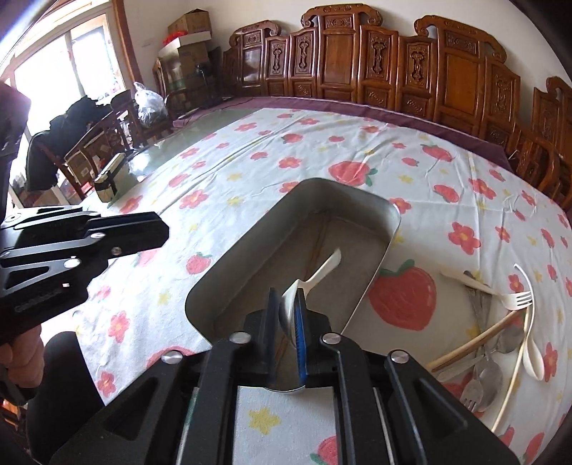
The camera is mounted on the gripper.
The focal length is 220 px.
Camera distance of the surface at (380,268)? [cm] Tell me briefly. The camera depth at the surface at (380,268) is 22.2 centimetres.
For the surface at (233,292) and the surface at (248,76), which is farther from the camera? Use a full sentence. Depth comparison of the surface at (233,292) and the surface at (248,76): the farther is the surface at (248,76).
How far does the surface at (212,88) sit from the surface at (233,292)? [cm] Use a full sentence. Between the surface at (233,292) and the surface at (212,88), the distance is 183.3 centimetres.
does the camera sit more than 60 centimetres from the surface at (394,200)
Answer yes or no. no
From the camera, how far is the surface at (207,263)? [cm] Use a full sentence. Measured from the camera, the surface at (207,263) is 25.9 centimetres away.
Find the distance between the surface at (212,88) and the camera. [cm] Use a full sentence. Measured from the camera, the surface at (212,88) is 140.7 centimetres away.
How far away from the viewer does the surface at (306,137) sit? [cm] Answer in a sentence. The camera's distance to the surface at (306,137) comes out to 46.2 centimetres.
